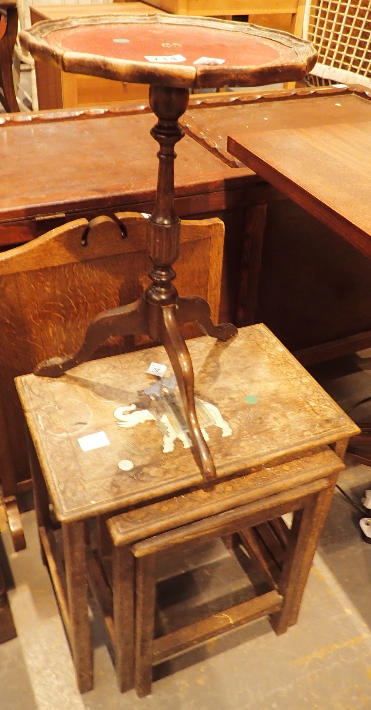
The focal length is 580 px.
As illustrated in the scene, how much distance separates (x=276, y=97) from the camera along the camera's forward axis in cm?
184

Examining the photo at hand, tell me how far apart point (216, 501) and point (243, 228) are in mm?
763

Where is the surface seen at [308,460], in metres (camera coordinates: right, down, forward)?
(0.22, 0.19, 1.04)

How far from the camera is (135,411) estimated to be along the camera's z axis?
107cm

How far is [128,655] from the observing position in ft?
3.57

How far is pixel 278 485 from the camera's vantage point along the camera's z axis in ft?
3.25

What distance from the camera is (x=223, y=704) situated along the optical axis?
1179 mm

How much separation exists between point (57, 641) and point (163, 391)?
0.62 meters

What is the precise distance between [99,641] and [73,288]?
2.53 ft

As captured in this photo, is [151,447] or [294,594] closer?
[151,447]

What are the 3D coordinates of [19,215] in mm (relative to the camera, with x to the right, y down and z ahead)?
(-330, -277, 1157)

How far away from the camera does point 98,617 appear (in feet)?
4.37

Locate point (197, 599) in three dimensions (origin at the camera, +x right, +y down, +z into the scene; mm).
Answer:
(29, 576, 1371)

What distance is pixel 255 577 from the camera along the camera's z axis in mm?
1422

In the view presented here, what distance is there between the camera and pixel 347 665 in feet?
4.13

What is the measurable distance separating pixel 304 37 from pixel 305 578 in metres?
1.89

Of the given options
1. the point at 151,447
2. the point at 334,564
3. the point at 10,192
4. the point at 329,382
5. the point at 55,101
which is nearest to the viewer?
the point at 151,447

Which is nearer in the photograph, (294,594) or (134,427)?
(134,427)

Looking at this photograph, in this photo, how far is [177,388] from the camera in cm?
113

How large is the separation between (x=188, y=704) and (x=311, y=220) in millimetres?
1175

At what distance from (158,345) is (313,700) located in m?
0.83

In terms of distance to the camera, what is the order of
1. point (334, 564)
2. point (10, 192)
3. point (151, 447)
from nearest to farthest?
1. point (151, 447)
2. point (10, 192)
3. point (334, 564)

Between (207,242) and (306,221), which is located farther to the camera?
(306,221)
